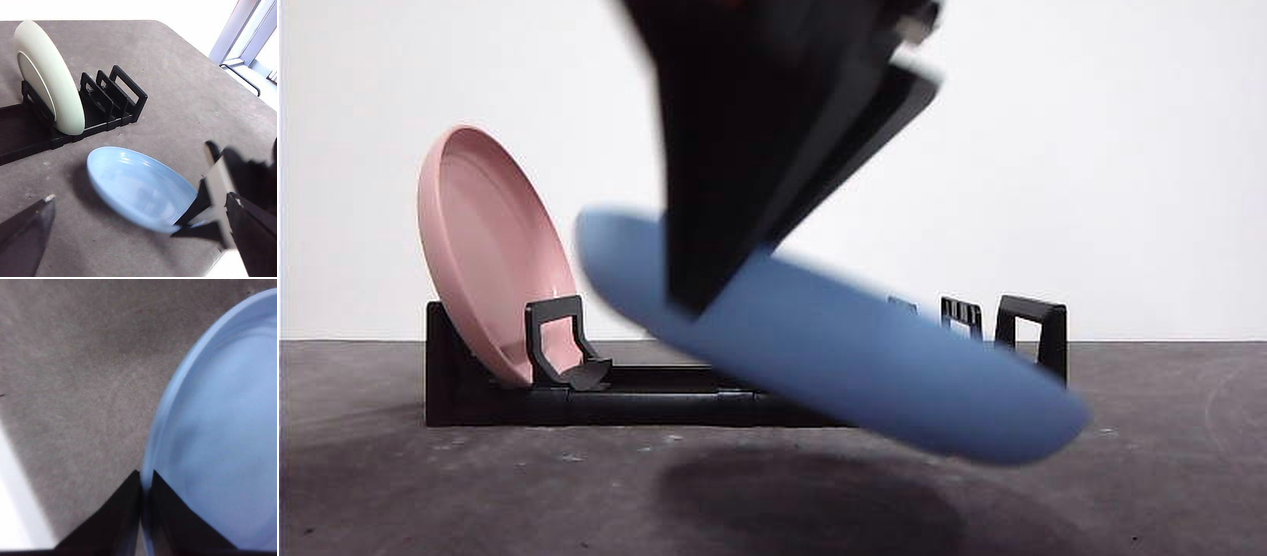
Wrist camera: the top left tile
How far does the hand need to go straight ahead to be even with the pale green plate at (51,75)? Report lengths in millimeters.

267 millimeters

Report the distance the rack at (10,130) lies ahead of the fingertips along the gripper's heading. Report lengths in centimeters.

34.6 centimeters

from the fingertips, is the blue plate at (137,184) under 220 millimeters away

no

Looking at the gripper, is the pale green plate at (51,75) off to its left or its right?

left

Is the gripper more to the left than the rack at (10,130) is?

no

